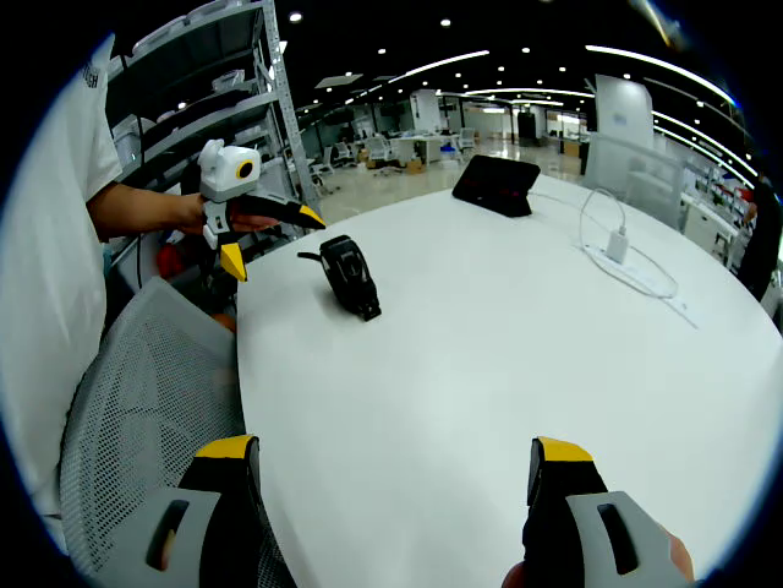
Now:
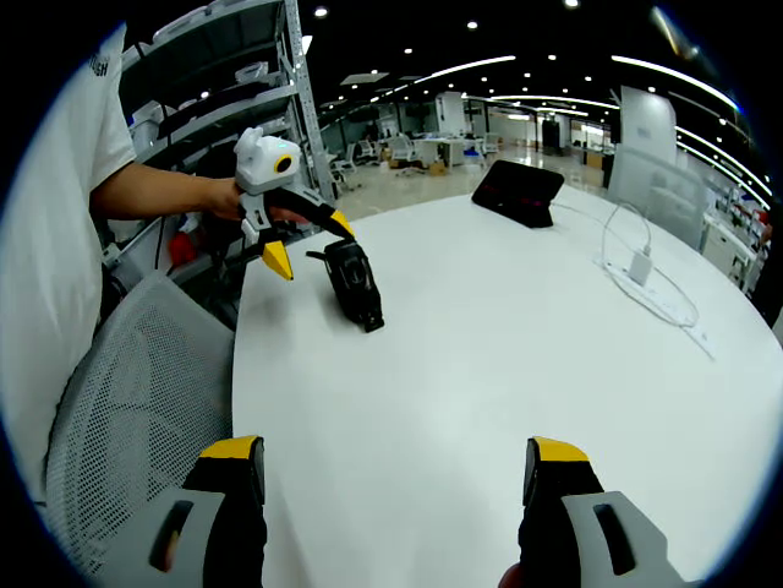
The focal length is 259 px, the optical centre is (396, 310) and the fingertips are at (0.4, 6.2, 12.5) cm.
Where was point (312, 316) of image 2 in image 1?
[311, 311]
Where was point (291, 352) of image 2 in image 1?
[292, 349]
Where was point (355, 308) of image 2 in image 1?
[353, 300]
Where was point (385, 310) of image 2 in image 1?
[381, 300]
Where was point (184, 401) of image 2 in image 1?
[193, 404]
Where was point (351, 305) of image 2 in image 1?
[348, 298]
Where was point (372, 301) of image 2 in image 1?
[369, 293]
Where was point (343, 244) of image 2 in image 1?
[336, 241]
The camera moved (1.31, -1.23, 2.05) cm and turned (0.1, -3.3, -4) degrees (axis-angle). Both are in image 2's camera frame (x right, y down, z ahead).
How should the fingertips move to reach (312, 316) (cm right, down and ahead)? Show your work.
Same point in image 1: (311, 311)
Lens distortion: small
Corrected for the turn = (311, 311) rotated by (-0.1, 3.3, 4) degrees = (327, 306)
Disparity in x = 327 - 312 = 15 px
Pixels from centre = 327 - 396 = -69 px
Depth = (focal length · move right - pixels from centre · move ahead) / disparity = (259 · 1.31 - (-69) · 2.05) / 15 = (339.29 - (-141.45)) / 15 = 480.74 / 15 = 32.0 cm
Right of the camera ≈ -10.7 cm
Down from the camera ≈ 0.8 cm
Offset = (right, down, depth) - fingertips = (-10.7, 0.8, 32.0) - (0.4, 6.2, 12.5) = (-11.1, -5.4, 19.5) cm
Between the fingers? no
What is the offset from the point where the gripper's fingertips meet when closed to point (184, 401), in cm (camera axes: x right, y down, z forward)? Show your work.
Same point in image 1: (193, 404)
Lens distortion: too large to triangulate
Depth ≈ 20.1 cm
Right of the camera ≈ -23.4 cm
Down from the camera ≈ 10.0 cm
Offset = (right, down, depth) - fingertips = (-23.4, 10.0, 20.1) - (0.4, 6.2, 12.5) = (-23.8, 3.8, 7.6) cm
Between the fingers? no
